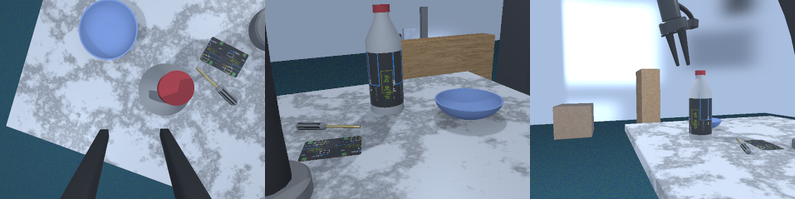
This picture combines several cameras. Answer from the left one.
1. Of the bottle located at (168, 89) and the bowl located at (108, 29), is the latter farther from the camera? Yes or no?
Yes
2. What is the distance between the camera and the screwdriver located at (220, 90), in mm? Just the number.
299
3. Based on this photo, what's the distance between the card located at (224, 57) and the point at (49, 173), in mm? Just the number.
1199
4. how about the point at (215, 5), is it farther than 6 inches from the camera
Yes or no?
Yes
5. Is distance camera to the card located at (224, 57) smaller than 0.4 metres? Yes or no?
Yes
